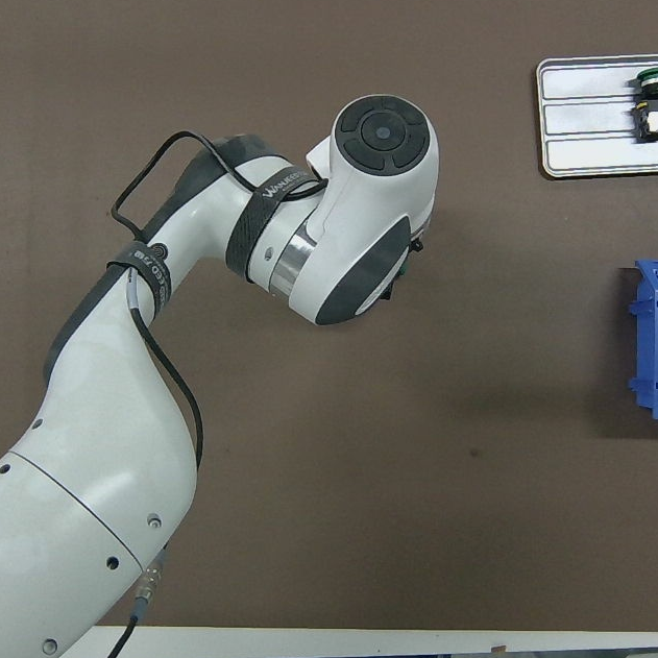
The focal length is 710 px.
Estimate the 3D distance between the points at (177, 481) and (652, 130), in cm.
70.5
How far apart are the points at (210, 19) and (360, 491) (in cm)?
60.1
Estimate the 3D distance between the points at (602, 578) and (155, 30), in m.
0.842
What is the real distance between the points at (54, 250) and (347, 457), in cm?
42.5
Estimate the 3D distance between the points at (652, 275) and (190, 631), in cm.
66.4
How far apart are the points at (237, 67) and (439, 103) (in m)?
0.253
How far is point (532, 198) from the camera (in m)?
0.864
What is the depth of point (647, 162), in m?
0.866
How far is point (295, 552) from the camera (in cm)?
82.3
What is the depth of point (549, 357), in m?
0.851
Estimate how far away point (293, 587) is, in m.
0.821
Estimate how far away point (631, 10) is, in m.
0.884
